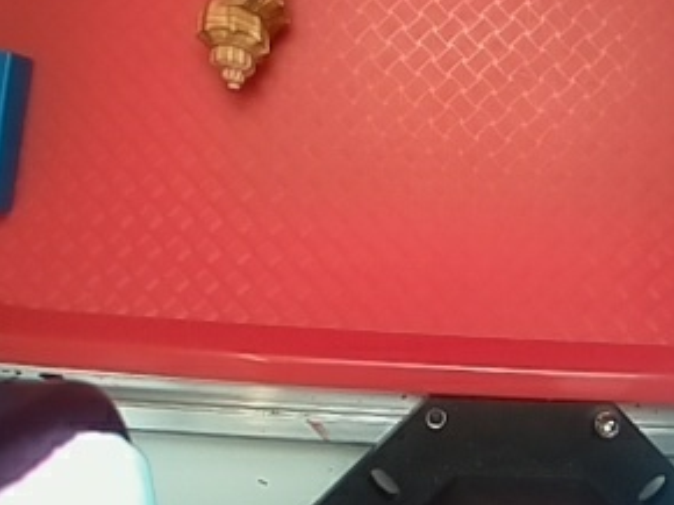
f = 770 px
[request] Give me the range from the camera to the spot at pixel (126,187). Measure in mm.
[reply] 292 millimetres
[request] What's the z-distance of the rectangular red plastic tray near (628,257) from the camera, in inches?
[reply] 10.6 inches
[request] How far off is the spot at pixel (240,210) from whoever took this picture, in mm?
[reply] 287 millimetres
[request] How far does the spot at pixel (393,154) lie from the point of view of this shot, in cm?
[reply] 27.9 centimetres
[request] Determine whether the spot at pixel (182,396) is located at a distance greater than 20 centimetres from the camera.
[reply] yes
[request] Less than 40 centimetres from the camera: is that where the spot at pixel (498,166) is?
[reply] yes
